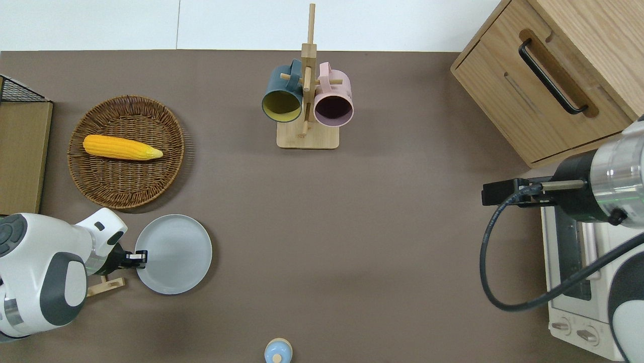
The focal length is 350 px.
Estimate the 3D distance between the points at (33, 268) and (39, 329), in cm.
9.0
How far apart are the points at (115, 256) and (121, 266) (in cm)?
5.1
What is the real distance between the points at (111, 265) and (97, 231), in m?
0.09
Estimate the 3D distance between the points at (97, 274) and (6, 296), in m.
0.19
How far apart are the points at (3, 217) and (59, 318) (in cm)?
17.0
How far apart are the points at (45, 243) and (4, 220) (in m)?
0.06
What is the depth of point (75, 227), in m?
0.61
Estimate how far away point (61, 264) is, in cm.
52.8
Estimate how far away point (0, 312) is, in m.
0.49
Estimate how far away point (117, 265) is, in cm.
69.9
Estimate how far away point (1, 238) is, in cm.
49.1
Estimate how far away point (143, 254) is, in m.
0.74
